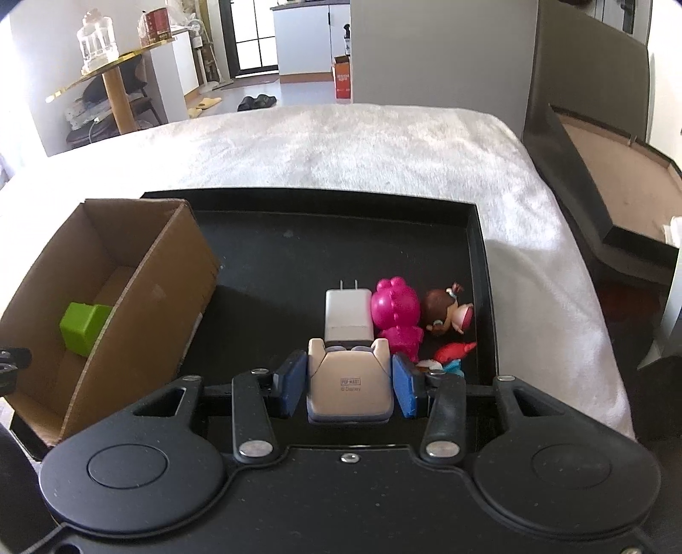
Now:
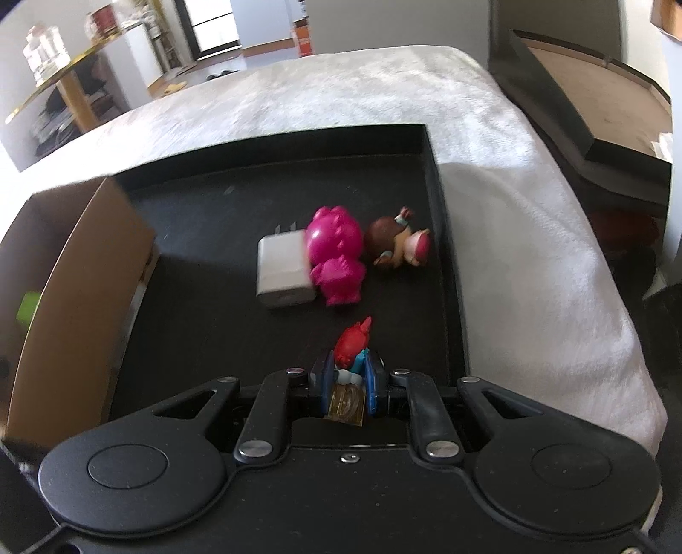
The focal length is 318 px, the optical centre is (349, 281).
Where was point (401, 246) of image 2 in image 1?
[450, 316]
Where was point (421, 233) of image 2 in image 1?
[467, 307]
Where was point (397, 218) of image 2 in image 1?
[449, 292]
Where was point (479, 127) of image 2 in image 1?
[515, 206]
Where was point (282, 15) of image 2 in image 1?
[325, 49]
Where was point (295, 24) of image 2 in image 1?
[335, 59]
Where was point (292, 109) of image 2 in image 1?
[345, 159]
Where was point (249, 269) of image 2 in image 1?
[310, 315]
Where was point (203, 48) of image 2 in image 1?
[242, 67]
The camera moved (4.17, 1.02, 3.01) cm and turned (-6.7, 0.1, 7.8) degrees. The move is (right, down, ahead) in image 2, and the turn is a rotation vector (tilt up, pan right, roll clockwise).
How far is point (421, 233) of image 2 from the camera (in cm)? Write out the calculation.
Same point in image 1: (467, 307)
Lens distortion: too large to triangulate
Depth ≈ 18.5 cm
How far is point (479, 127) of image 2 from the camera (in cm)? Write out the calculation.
Same point in image 1: (515, 206)
Lens distortion: too large to triangulate
Depth ≈ 28.7 cm
